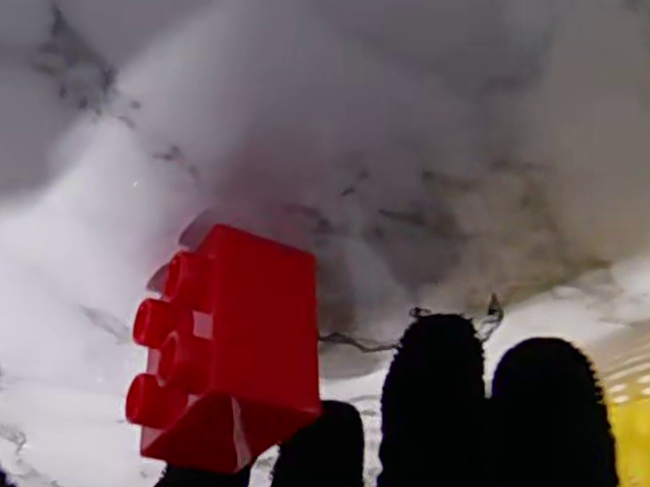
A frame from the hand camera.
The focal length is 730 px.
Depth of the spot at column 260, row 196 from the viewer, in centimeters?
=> About 11.8 cm.
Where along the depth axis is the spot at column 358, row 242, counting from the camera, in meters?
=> It's about 0.129 m away.
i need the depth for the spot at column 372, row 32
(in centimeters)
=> Around 9.6 cm.
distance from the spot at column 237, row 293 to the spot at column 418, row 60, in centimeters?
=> That's roughly 4.4 cm.
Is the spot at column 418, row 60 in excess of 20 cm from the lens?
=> no
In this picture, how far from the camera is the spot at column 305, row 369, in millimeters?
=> The camera is 115 mm from the spot at column 305, row 369.
